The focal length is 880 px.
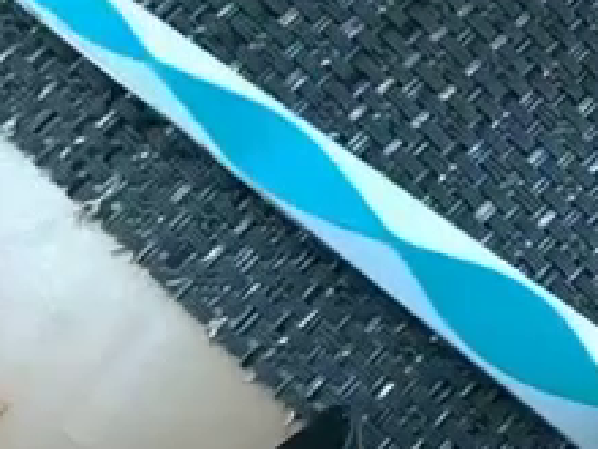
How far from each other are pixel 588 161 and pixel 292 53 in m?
0.044

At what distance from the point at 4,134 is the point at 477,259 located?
0.203 ft

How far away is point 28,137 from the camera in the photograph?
0.385ft

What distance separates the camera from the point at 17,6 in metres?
0.121

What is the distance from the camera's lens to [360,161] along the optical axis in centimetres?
11.6

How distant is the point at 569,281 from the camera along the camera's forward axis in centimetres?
11.8

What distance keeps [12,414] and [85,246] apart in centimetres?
2.2

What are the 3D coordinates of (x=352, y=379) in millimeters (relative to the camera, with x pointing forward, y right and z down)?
(114, 7, 20)

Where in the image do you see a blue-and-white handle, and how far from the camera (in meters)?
[327, 205], 0.115 meters

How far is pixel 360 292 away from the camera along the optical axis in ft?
0.383

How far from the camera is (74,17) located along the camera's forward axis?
11.9cm

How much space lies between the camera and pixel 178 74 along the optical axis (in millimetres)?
118

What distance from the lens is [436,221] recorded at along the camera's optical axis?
4.48 inches

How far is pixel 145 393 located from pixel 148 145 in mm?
32

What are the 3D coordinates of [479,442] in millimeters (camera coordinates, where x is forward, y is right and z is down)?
(113, 24, 29)
